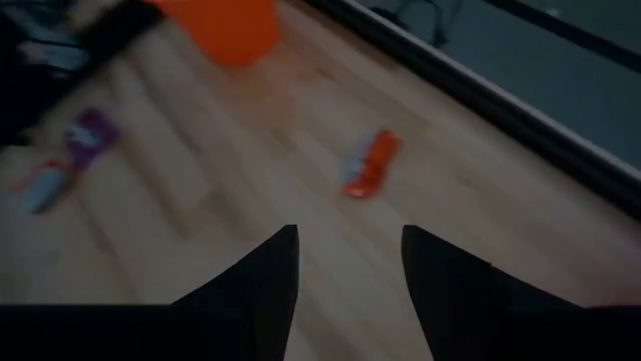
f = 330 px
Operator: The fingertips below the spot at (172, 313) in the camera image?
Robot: No.
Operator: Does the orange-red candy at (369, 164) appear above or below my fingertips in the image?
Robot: In the image, the orange-red candy at (369, 164) is above the fingertips.
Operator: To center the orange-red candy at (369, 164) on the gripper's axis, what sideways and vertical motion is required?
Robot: Shift 3.5 centimetres to the right and 4.1 centimetres down.
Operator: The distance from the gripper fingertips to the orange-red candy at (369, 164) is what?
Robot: My estimate: 22.0 centimetres.
